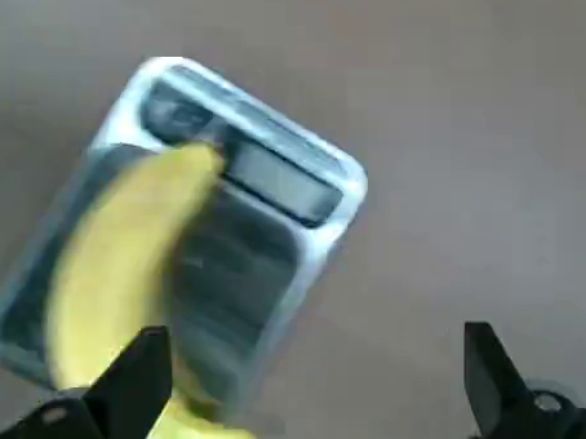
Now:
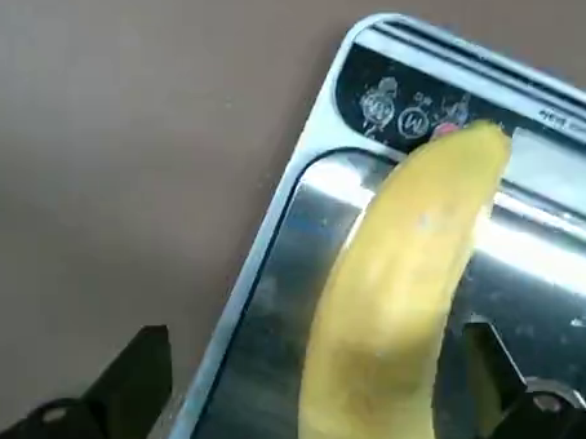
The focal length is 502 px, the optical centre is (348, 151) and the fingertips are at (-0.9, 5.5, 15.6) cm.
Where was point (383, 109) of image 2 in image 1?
[167, 119]
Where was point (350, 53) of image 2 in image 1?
[152, 82]
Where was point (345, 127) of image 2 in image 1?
[139, 127]
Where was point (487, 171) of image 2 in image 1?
[200, 172]
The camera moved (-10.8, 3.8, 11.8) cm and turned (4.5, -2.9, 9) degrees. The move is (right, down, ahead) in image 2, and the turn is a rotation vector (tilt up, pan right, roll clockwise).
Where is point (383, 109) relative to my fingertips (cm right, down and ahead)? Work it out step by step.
Match in image 1: (167, 119)
Lens distortion: small
With the camera's turn undone = (167, 119) rotated by (-4.5, 2.9, -9) degrees = (195, 185)
Parallax in x = 195 - 383 = -188 px
Pixels from centre = 195 - 348 = -153 px
Depth = (focal length * move right - pixels from centre * move ahead) / parallax = (502 * (-10.8) - (-153) * 11.8) / (-188) = (-5421.6 - (-1805.4)) / (-188) = -3616.2 / (-188) = 19.2 cm
Right of the camera = (x - centre x) * depth / focal length = (383 - 348) * 19.2 / 502 = 1.3 cm
Down from the camera = (y - centre y) * depth / focal length = (109 - 151) * 19.2 / 502 = -1.6 cm
From the fingertips = (right, down, depth) - fingertips = (1.3, -1.6, 19.2) - (-0.9, 5.5, 15.6) = (2.2, -7.1, 3.6) cm
Is that point where the fingertips would close? no
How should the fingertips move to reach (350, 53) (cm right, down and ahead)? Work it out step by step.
Match in image 1: (152, 82)
Lens distortion: small
With the camera's turn undone = (152, 82) rotated by (-4.5, 2.9, -9) degrees = (177, 151)
Parallax in x = 177 - 350 = -173 px
Pixels from centre = 177 - 348 = -171 px
Depth = (focal length * move right - pixels from centre * move ahead) / parallax = (502 * (-10.8) - (-171) * 11.8) / (-173) = (-5421.6 - (-2017.8)) / (-173) = -3403.8 / (-173) = 19.7 cm
Right of the camera = (x - centre x) * depth / focal length = (350 - 348) * 19.7 / 502 = 0.1 cm
Down from the camera = (y - centre y) * depth / focal length = (53 - 151) * 19.7 / 502 = -3.8 cm
From the fingertips = (right, down, depth) - fingertips = (0.1, -3.8, 19.7) - (-0.9, 5.5, 15.6) = (1.0, -9.3, 4.1) cm
Is that point where the fingertips would close? no
